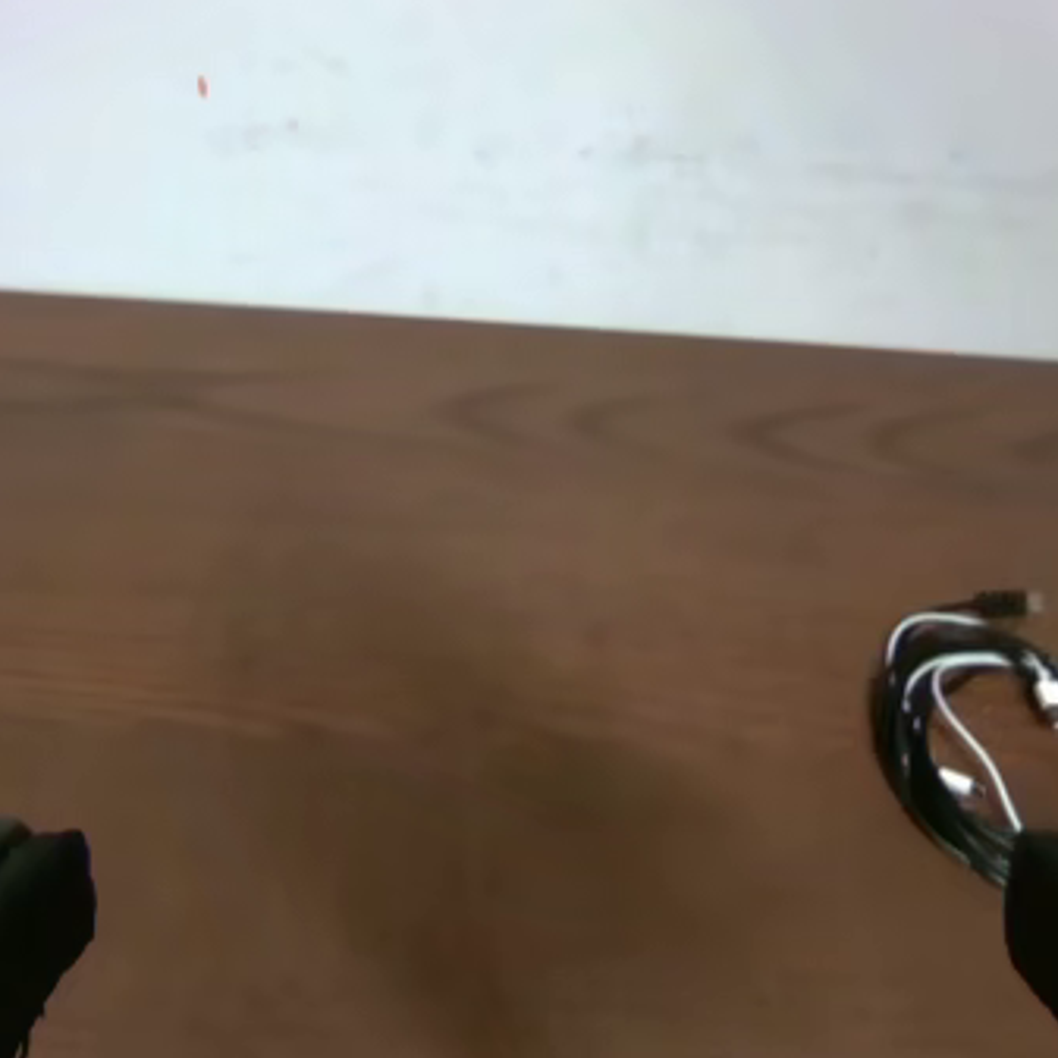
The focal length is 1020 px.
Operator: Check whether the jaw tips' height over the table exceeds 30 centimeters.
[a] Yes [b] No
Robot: a
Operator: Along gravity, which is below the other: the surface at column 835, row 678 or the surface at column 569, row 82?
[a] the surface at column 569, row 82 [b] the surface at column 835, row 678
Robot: b
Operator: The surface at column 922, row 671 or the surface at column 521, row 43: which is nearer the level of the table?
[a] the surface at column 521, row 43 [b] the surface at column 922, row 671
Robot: b
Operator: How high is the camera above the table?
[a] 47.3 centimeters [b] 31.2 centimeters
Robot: a
